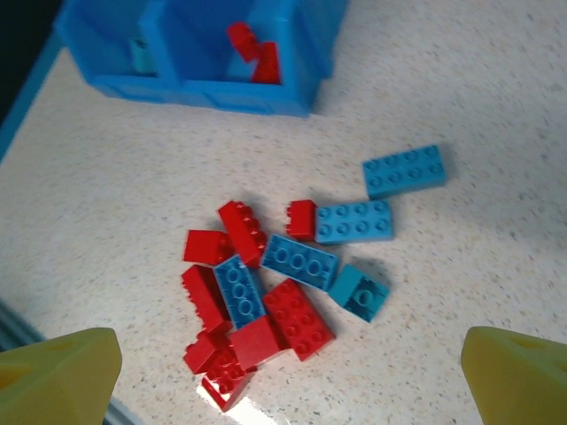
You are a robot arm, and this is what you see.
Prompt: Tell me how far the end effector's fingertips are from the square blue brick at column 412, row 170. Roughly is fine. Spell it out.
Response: twenty-three centimetres

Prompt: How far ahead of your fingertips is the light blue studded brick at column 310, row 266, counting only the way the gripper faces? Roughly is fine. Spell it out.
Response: eighteen centimetres

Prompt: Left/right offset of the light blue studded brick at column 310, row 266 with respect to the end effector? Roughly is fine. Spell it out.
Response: right: two centimetres

